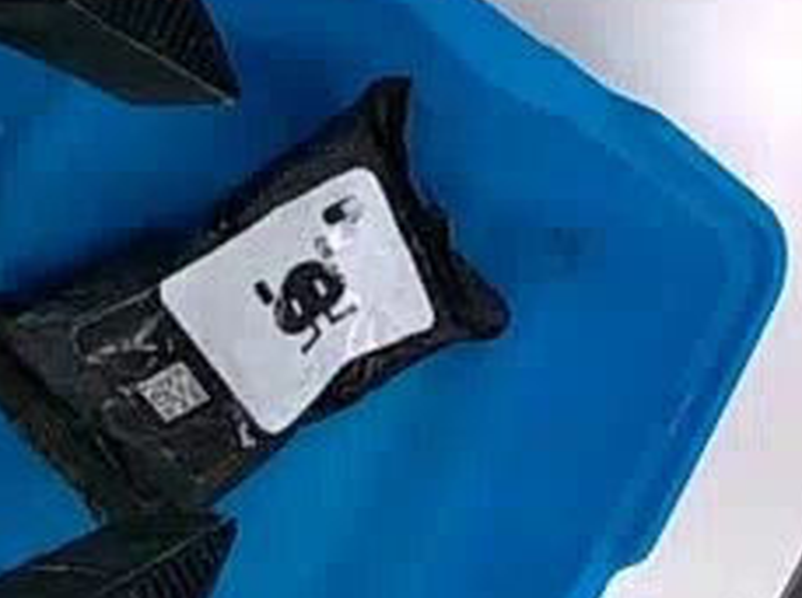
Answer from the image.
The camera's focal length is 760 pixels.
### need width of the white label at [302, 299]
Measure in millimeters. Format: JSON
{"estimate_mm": 63}

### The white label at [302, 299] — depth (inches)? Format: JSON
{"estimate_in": 8.4}

